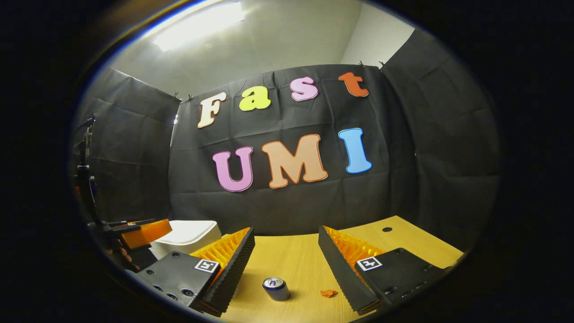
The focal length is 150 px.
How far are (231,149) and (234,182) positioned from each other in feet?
0.962

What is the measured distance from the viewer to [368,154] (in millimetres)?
935

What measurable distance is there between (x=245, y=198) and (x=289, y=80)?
1.209 m

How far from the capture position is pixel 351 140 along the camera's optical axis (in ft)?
3.172

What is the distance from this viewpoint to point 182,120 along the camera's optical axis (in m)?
1.191

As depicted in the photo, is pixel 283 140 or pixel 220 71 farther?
pixel 220 71

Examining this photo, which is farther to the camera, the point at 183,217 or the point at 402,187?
the point at 183,217

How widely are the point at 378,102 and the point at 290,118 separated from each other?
0.811 meters

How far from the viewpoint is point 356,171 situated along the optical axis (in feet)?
3.084

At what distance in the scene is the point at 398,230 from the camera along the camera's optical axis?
0.622 meters

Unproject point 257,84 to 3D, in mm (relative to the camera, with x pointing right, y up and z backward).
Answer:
(-243, 970, -1131)

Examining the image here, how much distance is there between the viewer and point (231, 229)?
1.037 m

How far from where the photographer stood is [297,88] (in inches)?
42.31

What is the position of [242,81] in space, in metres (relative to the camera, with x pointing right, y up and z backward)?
(-0.401, 1.061, -1.159)

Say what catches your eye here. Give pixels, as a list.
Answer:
- bin [185, 237]
- small orange crumpled paper [329, 294]
- pop can [276, 287]
- dark stand [85, 180]

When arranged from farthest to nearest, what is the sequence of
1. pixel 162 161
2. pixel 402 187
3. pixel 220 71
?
pixel 220 71
pixel 162 161
pixel 402 187

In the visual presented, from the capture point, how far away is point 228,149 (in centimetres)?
108.2

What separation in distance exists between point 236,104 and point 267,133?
46.5 cm
